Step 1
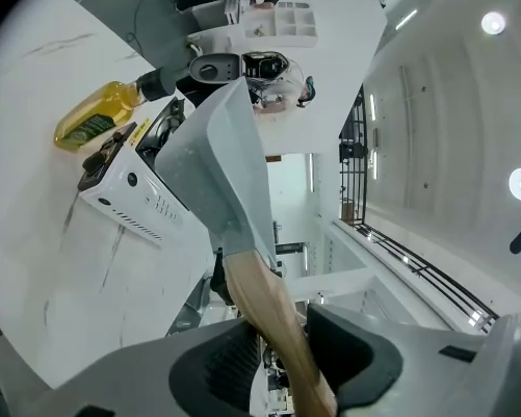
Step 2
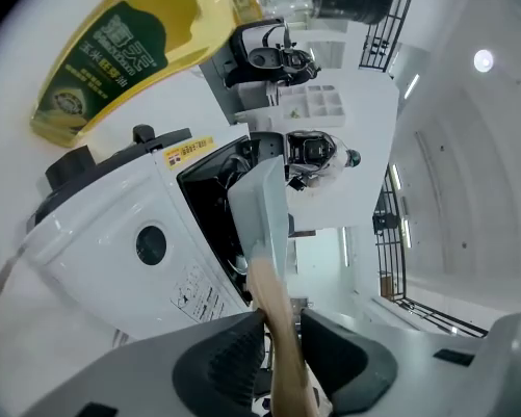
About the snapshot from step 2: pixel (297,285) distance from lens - 13 feet
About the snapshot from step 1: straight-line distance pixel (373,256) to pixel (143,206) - 10 feet
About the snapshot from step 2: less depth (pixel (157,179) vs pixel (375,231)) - pixel (157,179)
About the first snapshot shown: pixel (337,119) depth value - 7 feet
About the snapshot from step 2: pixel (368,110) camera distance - 8 feet
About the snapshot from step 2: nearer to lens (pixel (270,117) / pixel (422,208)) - pixel (270,117)
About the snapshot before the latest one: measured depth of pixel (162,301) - 1 foot
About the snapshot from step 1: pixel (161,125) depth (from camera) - 1 foot
